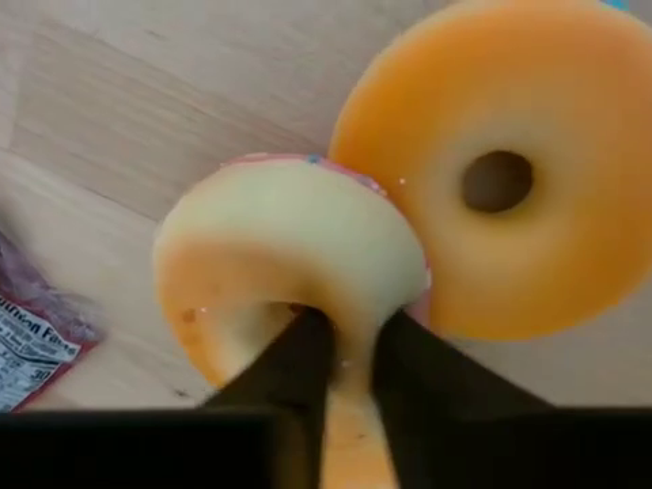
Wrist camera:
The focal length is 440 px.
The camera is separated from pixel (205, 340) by 10.6cm.
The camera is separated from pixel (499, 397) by 6.1cm.
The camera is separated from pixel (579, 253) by 10.3cm.
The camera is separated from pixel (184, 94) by 13.0cm.
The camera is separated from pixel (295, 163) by 9.2cm.
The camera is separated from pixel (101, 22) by 12.5cm.
